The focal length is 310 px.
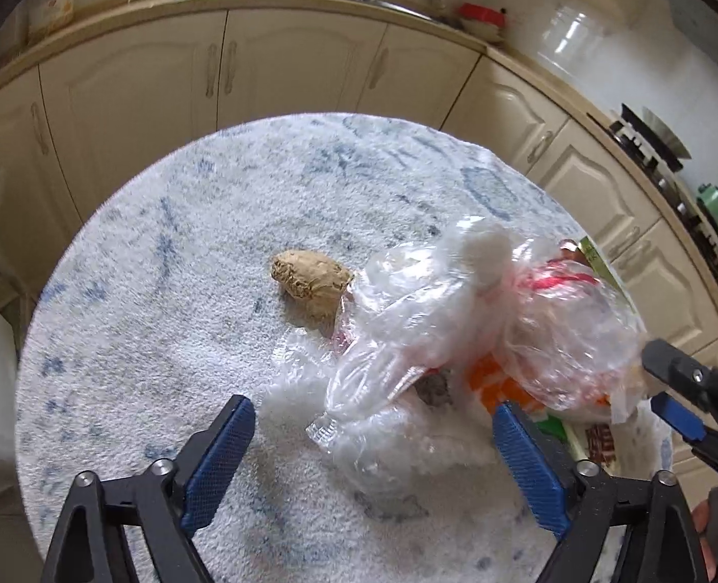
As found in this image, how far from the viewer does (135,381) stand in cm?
12.1

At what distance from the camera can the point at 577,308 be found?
0.11 m

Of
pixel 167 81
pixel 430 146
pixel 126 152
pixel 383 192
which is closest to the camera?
pixel 383 192

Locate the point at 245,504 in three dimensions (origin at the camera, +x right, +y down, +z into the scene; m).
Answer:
(-0.051, 0.091, 0.108)

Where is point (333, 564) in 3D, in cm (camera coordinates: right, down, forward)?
(-1.3, 12.1, 10.1)

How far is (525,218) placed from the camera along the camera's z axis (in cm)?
28.9

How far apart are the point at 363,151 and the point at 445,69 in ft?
2.93

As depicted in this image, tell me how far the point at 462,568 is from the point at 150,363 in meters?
0.19

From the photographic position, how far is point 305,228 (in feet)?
0.65

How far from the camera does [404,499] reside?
12.6 centimetres

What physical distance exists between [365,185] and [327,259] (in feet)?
0.34

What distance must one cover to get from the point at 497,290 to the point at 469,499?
4.39 inches

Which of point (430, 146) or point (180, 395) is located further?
point (430, 146)

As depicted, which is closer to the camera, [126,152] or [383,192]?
[383,192]

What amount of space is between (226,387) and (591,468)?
146 millimetres

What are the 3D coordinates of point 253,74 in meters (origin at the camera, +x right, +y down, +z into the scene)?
(-0.253, -0.518, 0.591)

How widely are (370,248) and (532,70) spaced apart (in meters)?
1.39

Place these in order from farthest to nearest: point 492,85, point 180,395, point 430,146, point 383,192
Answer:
point 492,85
point 430,146
point 383,192
point 180,395

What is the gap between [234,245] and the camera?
0.18 metres

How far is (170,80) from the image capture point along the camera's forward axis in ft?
1.58

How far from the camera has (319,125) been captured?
27.2 centimetres

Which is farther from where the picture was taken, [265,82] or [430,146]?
[265,82]

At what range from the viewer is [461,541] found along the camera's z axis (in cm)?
11.8
